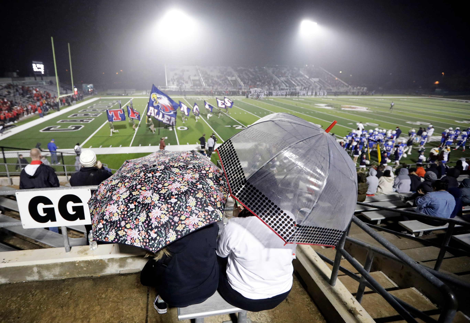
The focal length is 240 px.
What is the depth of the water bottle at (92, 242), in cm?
260.9
